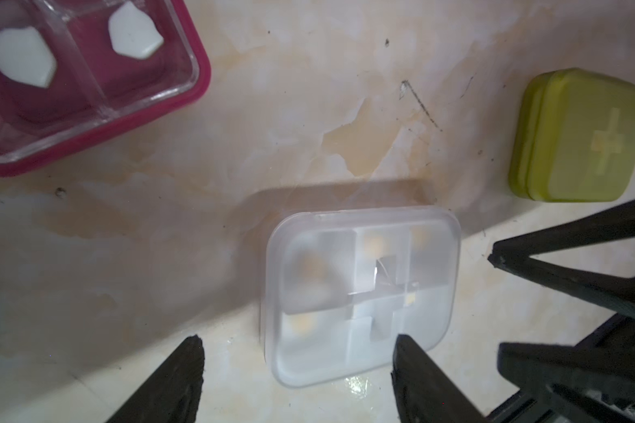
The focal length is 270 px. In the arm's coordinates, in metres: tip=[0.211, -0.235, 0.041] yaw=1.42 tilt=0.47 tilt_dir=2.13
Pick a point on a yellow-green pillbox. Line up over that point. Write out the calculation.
Yellow-green pillbox: pixel (578, 133)
Spot straight below the gripper: (283, 337)
Gap right in the image ≈ 0.174 m
Gap up in the image ≈ 0.075 m
Image right, in the arm's axes = (cos(yaw), sin(yaw)) = (cos(1.42), sin(1.42)) = (0.150, 0.989)
Image up, in the arm's axes = (-sin(yaw), cos(yaw)) = (-0.989, 0.150)
Move = gap right × image right + gap up × image up = 0.174 × (0.150, 0.989) + 0.075 × (-0.989, 0.150) = (-0.048, 0.183) m
Target = tip + move = (0.211, -0.235) + (-0.048, 0.183) = (0.163, -0.052) m
Distance to move = √((-0.048)² + 0.183²) = 0.189 m
Lined up before moving (within 0.02 m)? 0.189 ≥ 0.02, so no
